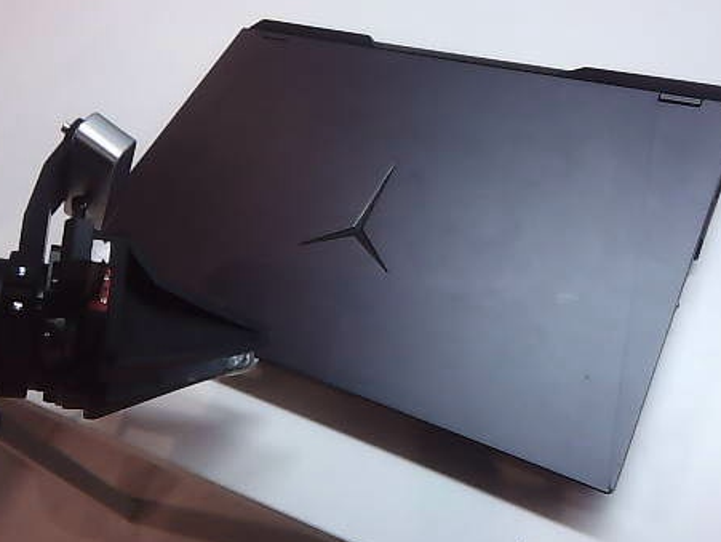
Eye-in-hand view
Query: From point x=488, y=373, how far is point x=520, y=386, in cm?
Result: 1.7 cm.
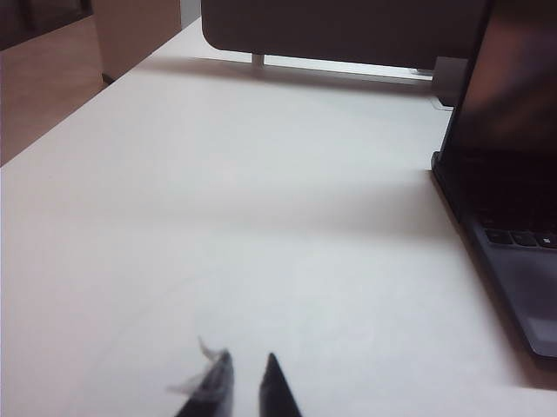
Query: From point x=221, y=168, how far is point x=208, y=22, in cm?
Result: 40.1 cm.
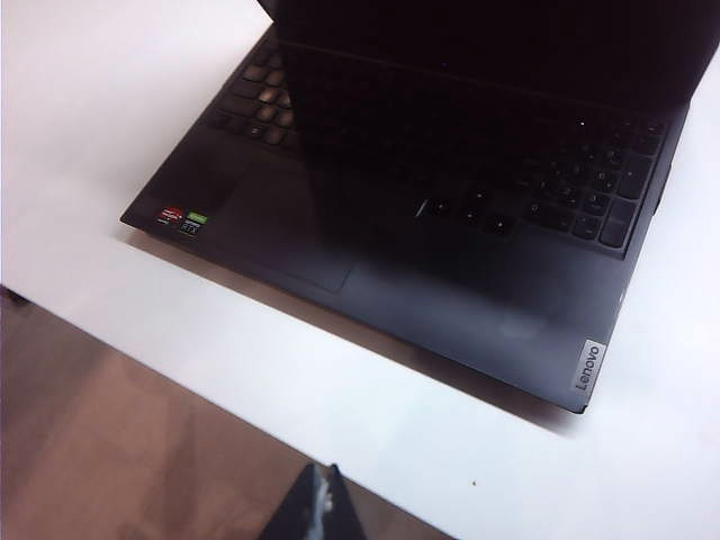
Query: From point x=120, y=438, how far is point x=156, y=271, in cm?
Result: 93.4 cm.
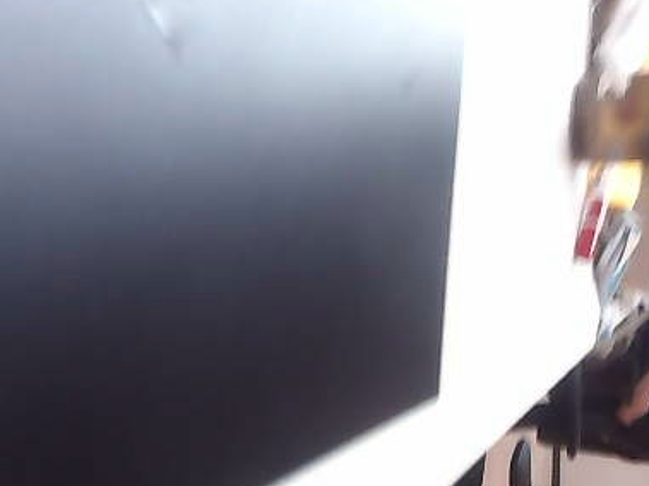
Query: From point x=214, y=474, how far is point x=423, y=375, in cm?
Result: 11.4 cm.
